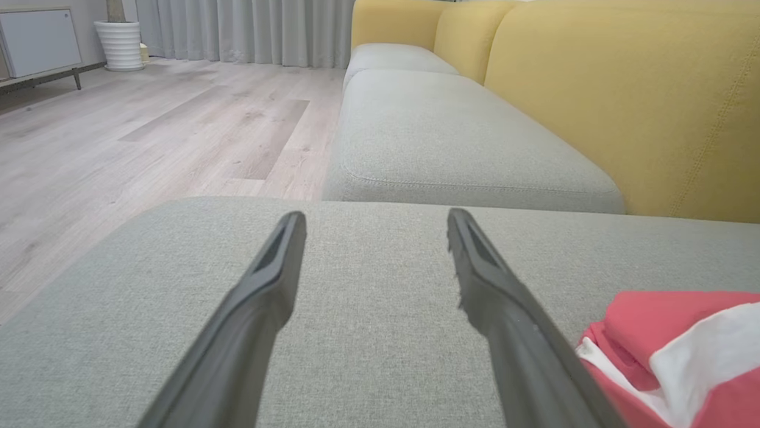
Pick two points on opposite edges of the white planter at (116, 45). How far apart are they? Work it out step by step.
True size ≈ 27.5 cm
Edges: (103, 47), (139, 42)
Apparent size = √((139 − 103)² + (47 − 42)²) = 36 px
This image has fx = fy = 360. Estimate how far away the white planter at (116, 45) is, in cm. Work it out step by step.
Depth = focal length × true size ÷ apparent size = 360 × 27.5 ÷ 36 = 275.0 cm
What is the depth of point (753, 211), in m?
0.596
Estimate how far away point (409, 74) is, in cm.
141.6
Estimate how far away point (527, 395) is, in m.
0.060
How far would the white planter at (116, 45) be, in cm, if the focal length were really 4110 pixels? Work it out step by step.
Depth = focal length × true size ÷ apparent size = 4110 × 27.5 ÷ 36 = 3139.6 cm
